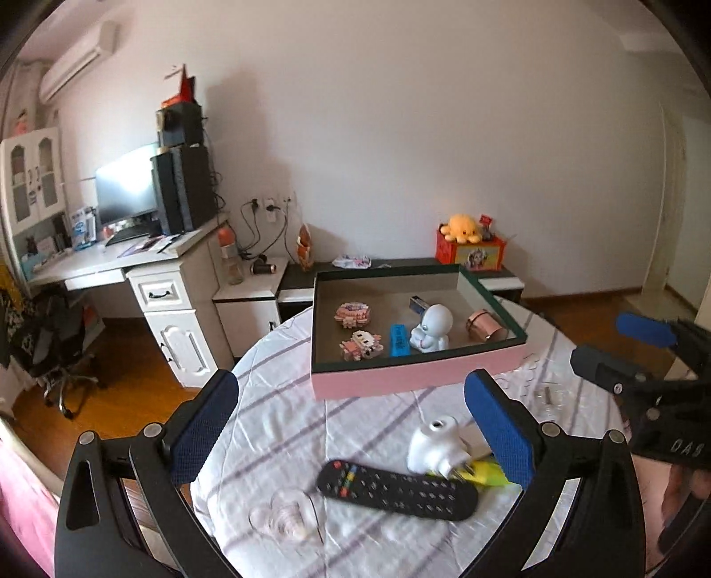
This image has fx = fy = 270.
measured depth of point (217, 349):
111 cm
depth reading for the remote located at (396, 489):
19 cm
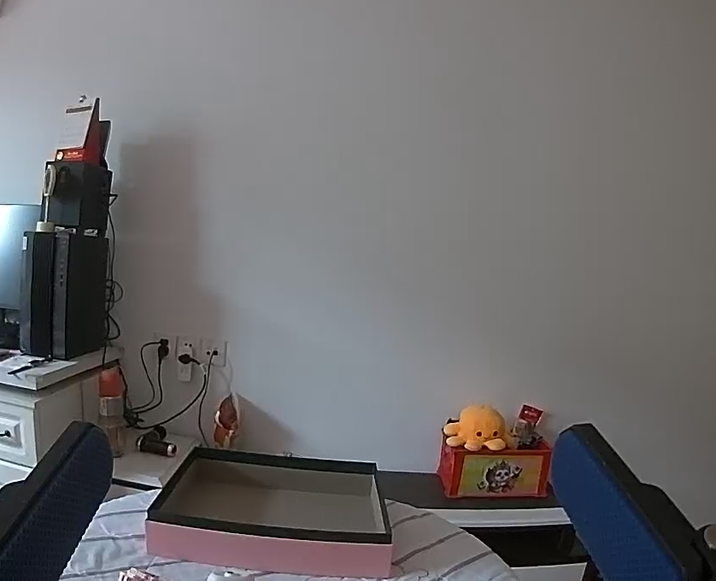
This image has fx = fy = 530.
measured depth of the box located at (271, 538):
53 cm
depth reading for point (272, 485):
75 cm
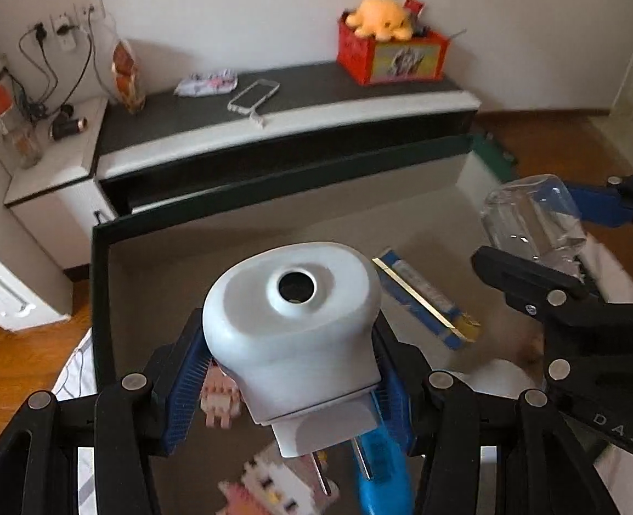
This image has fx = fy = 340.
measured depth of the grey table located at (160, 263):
20 cm
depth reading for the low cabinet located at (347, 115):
84 cm
